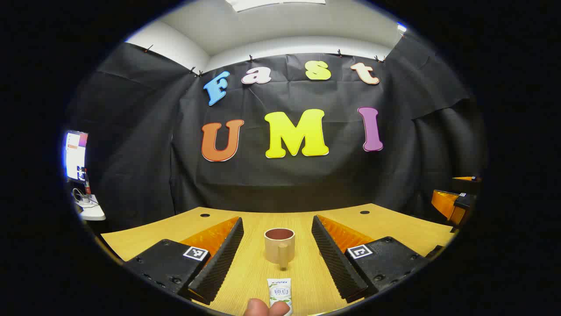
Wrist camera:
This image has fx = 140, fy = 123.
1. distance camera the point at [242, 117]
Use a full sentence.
Relative to the camera, the point at [242, 117] sits at a depth of 76.5 centimeters.
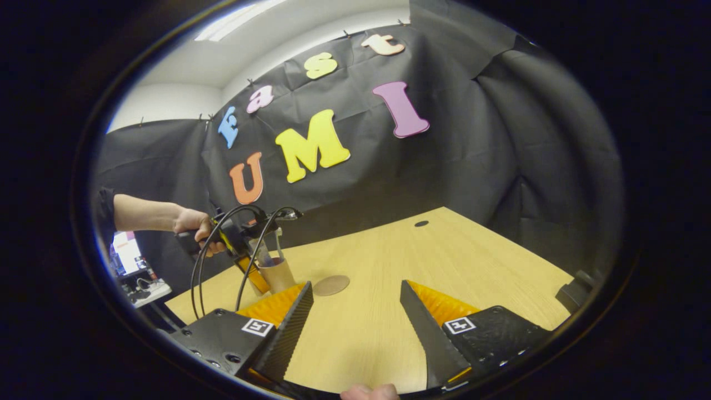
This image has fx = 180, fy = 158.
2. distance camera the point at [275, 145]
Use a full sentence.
Relative to the camera, the point at [275, 145] sits at a depth of 85.5 centimeters.
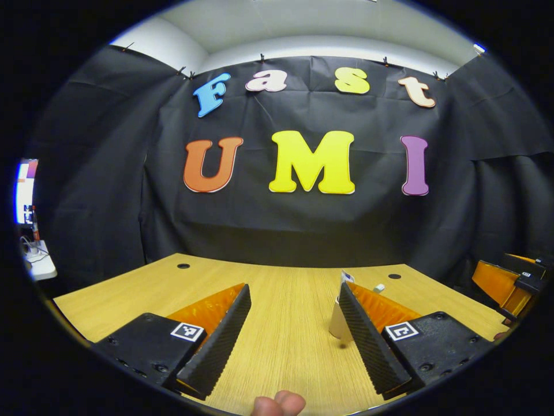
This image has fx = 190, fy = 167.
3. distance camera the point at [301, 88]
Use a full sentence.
Relative to the camera, the point at [301, 88] sits at a depth of 51.3 centimeters.
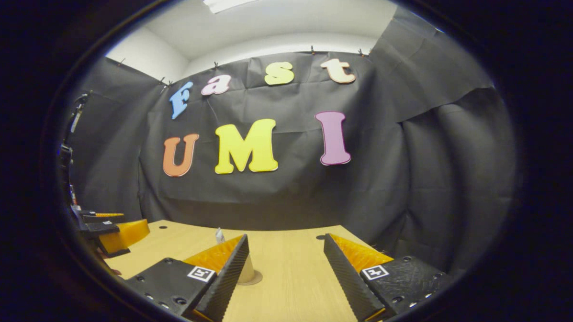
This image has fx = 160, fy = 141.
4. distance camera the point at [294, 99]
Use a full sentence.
Relative to the camera, the point at [294, 99] sits at a depth of 84.0 centimeters.
